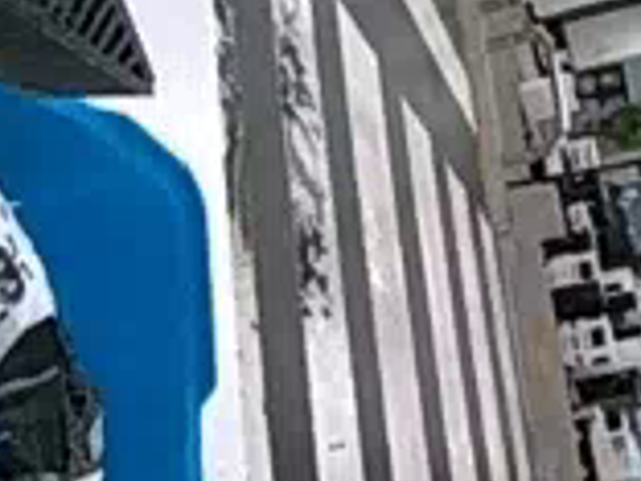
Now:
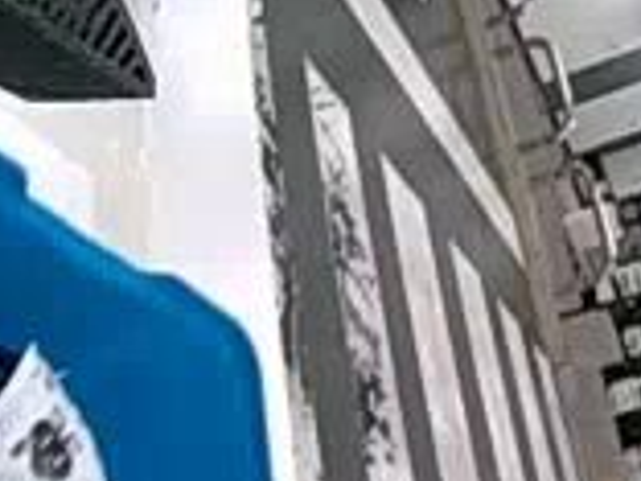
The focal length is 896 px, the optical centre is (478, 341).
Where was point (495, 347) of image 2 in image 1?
[439, 211]
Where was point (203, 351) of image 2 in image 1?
[152, 193]
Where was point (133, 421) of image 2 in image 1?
[81, 255]
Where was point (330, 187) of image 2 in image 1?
[281, 28]
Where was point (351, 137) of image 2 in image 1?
out of view
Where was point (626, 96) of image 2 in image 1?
out of view
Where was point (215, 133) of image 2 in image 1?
out of view
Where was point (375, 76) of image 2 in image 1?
out of view
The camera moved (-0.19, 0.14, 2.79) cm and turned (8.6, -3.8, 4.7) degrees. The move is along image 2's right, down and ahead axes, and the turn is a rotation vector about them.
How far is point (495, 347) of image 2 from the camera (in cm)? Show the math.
Match in image 1: (439, 211)
Lens distortion: small
Corrected for the turn = (439, 211) rotated by (-8.6, 3.8, -4.7) degrees = (494, 348)
Parallax in x = 494 - 495 = -1 px, too small to triangulate
Estimated depth: about 528.1 cm
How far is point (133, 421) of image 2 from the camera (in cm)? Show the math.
Match in image 1: (81, 255)
Lens distortion: small
Corrected for the turn = (81, 255) rotated by (-8.6, 3.8, -4.7) degrees = (150, 420)
Parallax in x = 150 - 133 = 17 px
Pixels from centre = 150 - 478 = -328 px
Depth = (focal length * move right - pixels from centre * move ahead) / parallax = (896 * (-0.19) - (-328) * 2.79) / 17 = (-170.24 - (-915.12)) / 17 = 744.88 / 17 = 43.8 cm
